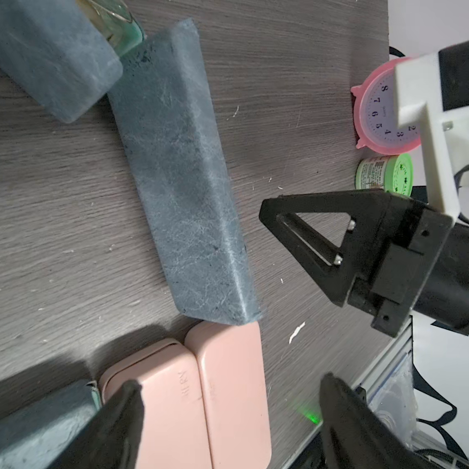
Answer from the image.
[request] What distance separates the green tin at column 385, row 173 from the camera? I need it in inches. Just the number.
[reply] 14.5
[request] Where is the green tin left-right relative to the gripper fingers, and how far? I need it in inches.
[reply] 8.4 right
